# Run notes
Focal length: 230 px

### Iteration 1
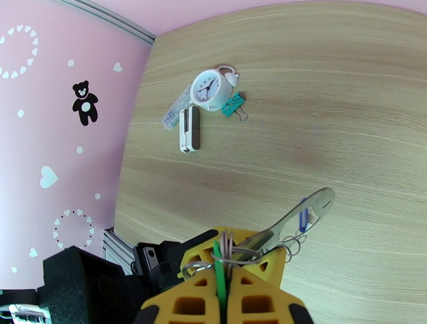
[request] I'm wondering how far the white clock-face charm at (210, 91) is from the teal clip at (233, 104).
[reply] about 6.3 cm
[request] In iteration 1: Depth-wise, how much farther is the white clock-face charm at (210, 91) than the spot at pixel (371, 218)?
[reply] about 17.5 cm

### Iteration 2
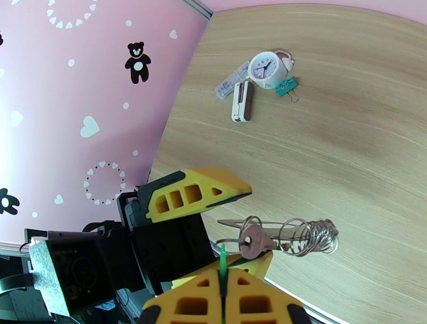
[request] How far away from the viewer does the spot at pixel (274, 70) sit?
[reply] about 46.1 cm

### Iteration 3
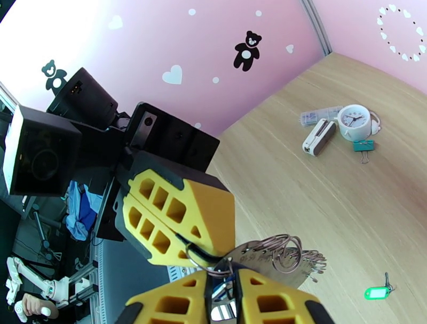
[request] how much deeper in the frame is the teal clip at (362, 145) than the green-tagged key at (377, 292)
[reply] about 17.2 cm
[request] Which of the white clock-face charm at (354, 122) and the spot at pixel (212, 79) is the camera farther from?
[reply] the spot at pixel (212, 79)

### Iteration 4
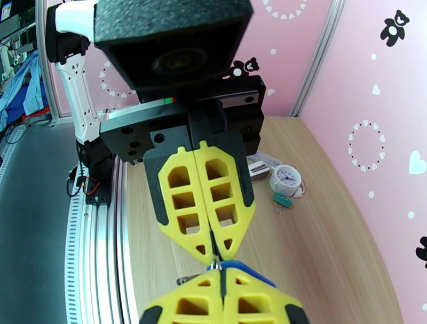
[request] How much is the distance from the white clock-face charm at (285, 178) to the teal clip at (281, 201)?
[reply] about 7.2 cm
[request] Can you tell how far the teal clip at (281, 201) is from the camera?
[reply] about 59.8 cm
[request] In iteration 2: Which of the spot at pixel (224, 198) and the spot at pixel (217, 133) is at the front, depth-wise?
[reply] the spot at pixel (224, 198)
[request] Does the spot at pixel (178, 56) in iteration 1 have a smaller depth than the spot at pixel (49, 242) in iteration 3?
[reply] yes
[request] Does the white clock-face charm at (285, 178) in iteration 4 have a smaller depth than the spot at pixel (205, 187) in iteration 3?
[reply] no
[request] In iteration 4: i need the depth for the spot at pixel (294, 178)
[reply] about 62.9 cm
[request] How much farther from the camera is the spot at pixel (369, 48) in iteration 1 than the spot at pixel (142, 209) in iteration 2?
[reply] 16.2 cm
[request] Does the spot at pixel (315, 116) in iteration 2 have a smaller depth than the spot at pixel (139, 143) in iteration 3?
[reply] no
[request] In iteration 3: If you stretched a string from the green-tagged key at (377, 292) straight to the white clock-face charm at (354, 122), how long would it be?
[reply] about 37.5 cm
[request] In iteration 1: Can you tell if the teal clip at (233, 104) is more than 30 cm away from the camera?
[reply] yes
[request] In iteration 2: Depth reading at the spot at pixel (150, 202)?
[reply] about 14.0 cm
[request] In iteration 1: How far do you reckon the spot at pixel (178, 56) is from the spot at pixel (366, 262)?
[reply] about 68.1 cm
